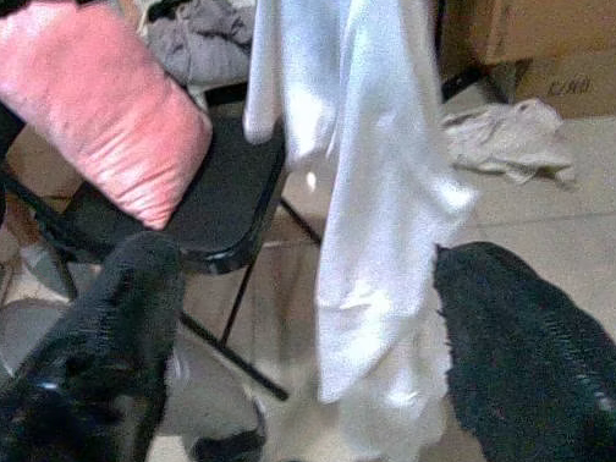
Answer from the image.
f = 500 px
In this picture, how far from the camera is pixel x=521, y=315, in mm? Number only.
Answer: 75
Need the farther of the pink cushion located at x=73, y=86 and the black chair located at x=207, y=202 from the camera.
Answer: black chair
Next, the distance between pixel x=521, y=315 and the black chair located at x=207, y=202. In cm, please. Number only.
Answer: 78.2
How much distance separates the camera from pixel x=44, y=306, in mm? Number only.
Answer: 359
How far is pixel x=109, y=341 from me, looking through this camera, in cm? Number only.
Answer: 6.6
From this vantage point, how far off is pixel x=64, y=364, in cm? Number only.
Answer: 6.2
